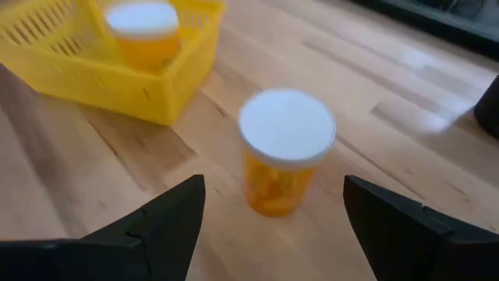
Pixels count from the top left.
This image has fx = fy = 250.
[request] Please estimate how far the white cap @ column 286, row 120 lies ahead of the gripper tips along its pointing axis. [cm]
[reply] 2.0 centimeters
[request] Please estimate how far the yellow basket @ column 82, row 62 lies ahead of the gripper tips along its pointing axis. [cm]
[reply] 6.2 centimeters
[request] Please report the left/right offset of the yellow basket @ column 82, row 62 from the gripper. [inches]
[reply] 4.5 inches to the left
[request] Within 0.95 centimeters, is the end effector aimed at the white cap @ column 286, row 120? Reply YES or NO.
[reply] NO
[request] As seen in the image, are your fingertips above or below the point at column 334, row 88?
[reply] below
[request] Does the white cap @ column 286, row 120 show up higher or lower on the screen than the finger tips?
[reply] higher
